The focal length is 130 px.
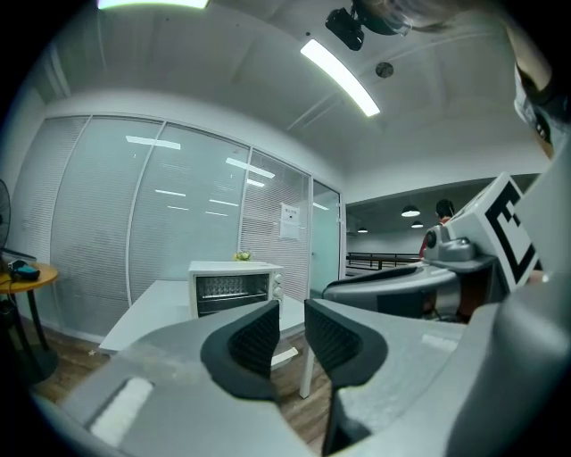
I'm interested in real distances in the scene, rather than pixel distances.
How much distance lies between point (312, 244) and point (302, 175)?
1139 mm

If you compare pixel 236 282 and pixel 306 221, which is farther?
pixel 306 221

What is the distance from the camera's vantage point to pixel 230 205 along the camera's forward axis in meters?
1.396

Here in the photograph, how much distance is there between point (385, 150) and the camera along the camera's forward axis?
2051 millimetres

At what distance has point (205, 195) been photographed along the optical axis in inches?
49.03

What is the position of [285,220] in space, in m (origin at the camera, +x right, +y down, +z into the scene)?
(-0.035, -0.142, 1.820)

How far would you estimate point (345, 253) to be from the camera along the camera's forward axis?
265.3cm

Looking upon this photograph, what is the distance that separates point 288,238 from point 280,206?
1.473 feet

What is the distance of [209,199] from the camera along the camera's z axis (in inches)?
49.74

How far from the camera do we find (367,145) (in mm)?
2371

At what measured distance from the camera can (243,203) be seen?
1.476 metres

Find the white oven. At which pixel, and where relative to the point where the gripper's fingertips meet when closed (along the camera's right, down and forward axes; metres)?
[235,288], offset (-0.322, 0.285, 0.619)

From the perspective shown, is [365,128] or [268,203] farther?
[365,128]

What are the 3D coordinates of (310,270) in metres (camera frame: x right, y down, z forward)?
(0.331, 0.610, 2.016)

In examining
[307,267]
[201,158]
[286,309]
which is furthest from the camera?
[307,267]

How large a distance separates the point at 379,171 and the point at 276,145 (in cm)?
196.9

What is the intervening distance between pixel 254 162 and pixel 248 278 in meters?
1.453

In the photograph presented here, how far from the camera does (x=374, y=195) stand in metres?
2.258
